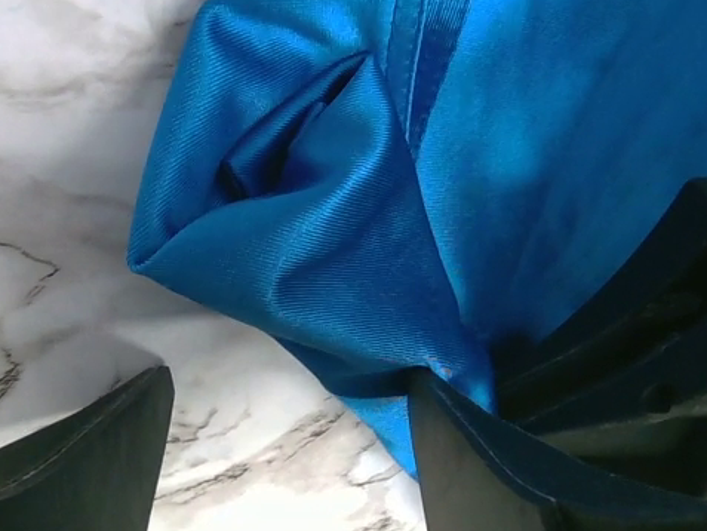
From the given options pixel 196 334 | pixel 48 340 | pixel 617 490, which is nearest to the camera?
pixel 617 490

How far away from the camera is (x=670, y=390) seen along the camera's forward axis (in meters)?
0.15

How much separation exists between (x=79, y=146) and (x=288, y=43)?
4.5 centimetres

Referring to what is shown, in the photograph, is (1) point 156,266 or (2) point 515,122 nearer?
(1) point 156,266

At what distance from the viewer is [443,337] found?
142 millimetres

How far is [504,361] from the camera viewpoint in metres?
0.21

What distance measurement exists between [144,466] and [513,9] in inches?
5.30

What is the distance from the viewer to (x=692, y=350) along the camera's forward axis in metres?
0.15

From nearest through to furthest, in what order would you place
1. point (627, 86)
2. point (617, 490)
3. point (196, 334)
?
1. point (617, 490)
2. point (196, 334)
3. point (627, 86)

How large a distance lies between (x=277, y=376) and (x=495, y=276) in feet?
0.26

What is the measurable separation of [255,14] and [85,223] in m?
0.05

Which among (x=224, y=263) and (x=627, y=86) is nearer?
(x=224, y=263)

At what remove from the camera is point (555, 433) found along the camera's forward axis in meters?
0.17

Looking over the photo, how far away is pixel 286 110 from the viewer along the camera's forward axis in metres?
0.12

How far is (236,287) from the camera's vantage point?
10.9 centimetres

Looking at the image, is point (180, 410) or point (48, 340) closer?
point (48, 340)

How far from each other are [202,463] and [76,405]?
0.157 ft

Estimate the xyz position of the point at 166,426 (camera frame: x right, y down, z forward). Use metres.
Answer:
(-0.047, 0.040, 0.141)

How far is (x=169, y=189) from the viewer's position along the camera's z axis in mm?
109

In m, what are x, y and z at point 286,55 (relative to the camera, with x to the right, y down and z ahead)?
(-0.013, -0.041, 0.115)

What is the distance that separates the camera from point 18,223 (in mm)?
110

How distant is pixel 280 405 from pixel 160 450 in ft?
0.15

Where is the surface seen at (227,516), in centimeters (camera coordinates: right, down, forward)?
(-4.3, 8.6, 19.1)
